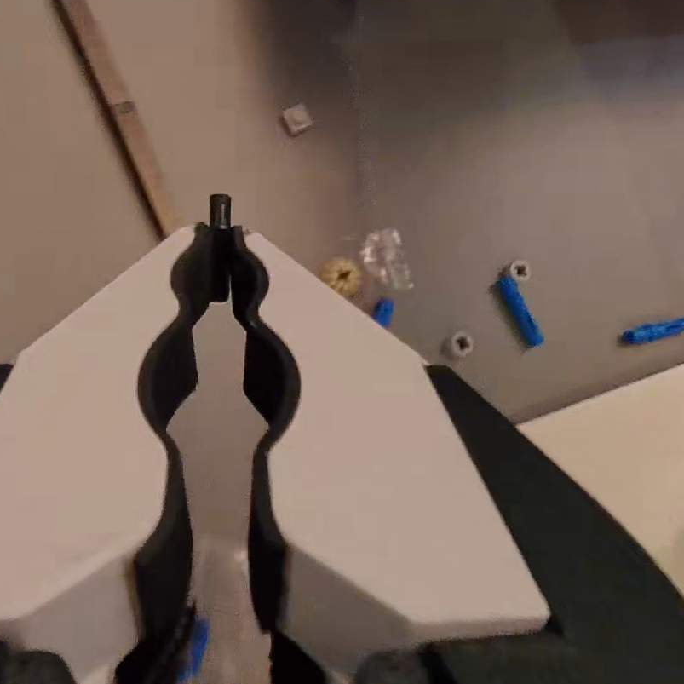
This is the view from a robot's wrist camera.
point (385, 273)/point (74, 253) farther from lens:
Point (385, 273)
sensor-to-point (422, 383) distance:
3.8 inches
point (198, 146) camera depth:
8.4 inches
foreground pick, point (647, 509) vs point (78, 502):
Point (78, 502)
